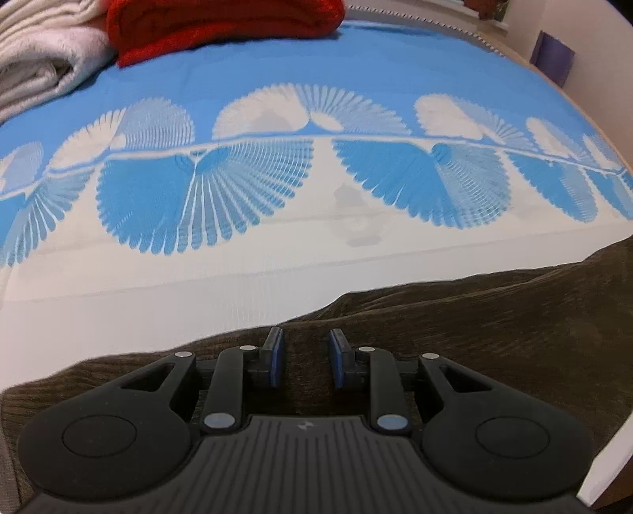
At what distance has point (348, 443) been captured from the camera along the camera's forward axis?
0.176 feet

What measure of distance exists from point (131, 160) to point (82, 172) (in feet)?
0.261

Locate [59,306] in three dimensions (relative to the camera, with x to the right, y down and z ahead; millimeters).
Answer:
(-241, 40, 204)

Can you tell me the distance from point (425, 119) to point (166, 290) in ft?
1.361

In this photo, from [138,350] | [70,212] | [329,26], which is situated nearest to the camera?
[138,350]

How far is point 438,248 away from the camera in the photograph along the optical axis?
26.3 centimetres

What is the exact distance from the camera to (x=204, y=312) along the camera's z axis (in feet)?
0.714

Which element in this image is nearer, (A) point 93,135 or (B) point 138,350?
(B) point 138,350

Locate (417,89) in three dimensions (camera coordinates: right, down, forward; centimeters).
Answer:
(19.7, -32.0, 43.9)

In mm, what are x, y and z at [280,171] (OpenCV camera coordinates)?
(-31, -99, 300)

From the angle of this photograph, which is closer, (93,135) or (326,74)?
(93,135)

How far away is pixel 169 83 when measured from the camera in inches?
16.08

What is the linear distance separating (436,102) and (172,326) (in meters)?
0.508

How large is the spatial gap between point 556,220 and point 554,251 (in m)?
0.068

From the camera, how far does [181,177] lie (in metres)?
0.290

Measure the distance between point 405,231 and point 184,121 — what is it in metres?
0.320

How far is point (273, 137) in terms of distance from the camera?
1.085 ft

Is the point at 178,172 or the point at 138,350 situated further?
the point at 178,172

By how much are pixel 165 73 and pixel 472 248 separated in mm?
597

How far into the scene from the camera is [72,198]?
269mm

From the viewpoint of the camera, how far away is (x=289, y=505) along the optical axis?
3.7 cm

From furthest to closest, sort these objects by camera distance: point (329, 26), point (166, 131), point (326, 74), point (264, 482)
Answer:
point (329, 26) > point (326, 74) > point (166, 131) > point (264, 482)

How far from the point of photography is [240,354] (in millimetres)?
97
